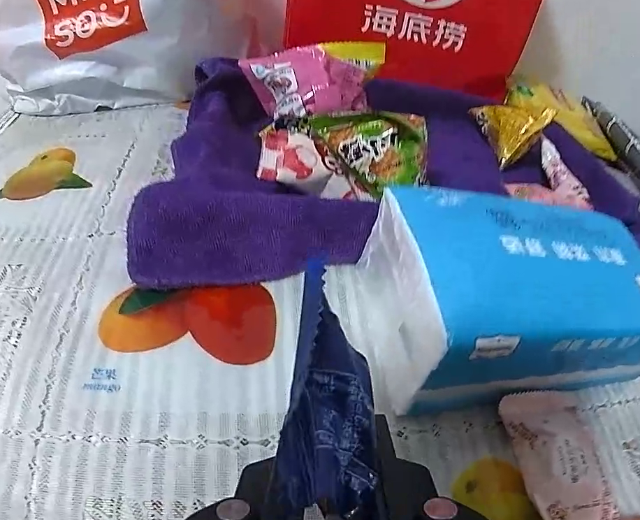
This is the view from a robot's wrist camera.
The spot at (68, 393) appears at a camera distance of 14.9 centimetres.
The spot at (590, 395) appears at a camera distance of 18.4 centimetres.
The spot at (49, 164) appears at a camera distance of 26.7 centimetres.
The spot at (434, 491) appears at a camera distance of 7.4 centimetres.
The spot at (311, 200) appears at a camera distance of 20.1 centimetres.
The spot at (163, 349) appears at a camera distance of 17.3 centimetres.
